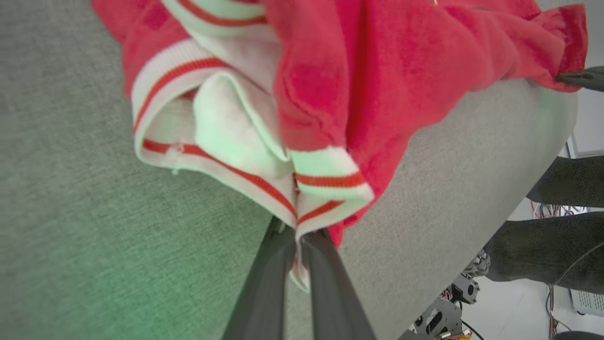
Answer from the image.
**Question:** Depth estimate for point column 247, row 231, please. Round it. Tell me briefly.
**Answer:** It's 5 in away.

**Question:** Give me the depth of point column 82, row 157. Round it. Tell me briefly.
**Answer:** The depth is 4 in.

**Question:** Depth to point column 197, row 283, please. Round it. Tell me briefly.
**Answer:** About 4 in.

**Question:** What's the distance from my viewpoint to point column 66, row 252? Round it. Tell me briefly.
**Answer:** The camera is 4 in from point column 66, row 252.

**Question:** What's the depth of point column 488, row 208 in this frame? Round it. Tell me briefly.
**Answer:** Roughly 8 in.

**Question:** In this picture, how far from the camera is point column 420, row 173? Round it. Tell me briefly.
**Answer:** Roughly 7 in from the viewpoint.

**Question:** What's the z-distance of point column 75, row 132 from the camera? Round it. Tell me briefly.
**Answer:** The camera is 4 in from point column 75, row 132.

